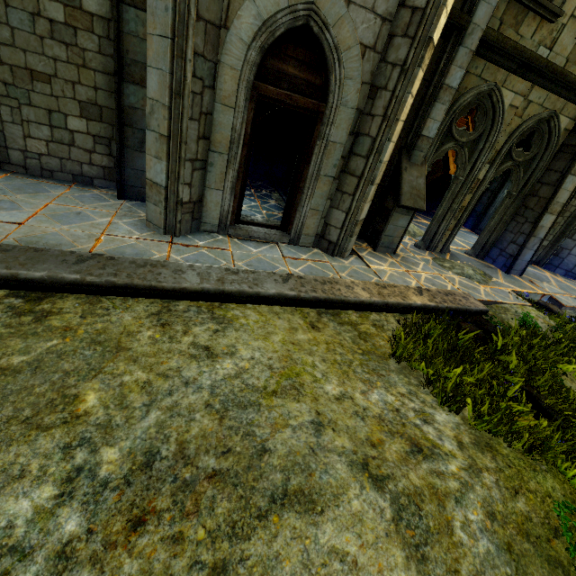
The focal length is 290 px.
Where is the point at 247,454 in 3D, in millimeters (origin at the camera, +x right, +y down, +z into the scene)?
(-342, 1386, 2404)

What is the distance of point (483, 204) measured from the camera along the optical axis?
13312 mm

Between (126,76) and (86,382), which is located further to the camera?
(126,76)

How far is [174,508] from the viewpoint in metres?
2.10

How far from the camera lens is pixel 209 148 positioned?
5.22 metres

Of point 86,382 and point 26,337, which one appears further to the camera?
point 26,337

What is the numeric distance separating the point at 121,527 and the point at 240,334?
218cm

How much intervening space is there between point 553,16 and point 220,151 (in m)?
7.69

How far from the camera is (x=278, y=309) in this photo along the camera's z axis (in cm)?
472

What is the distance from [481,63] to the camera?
6.39 m

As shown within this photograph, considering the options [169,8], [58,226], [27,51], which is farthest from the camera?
[27,51]

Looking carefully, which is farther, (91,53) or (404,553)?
(91,53)

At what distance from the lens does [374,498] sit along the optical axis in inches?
84.0

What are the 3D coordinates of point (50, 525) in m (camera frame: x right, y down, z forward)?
(-1.62, 1.62, 1.96)

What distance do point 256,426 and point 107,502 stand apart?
3.91 feet

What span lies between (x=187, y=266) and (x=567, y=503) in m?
5.04

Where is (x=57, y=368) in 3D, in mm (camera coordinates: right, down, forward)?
(-2273, 793, 2836)

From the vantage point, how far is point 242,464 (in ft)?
7.69

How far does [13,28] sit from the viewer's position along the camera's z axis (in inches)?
204

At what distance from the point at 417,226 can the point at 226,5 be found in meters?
9.68

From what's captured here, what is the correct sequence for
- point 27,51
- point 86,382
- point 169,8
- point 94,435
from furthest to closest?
point 27,51
point 169,8
point 86,382
point 94,435

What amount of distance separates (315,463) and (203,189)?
5.03m

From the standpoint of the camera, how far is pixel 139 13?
202 inches
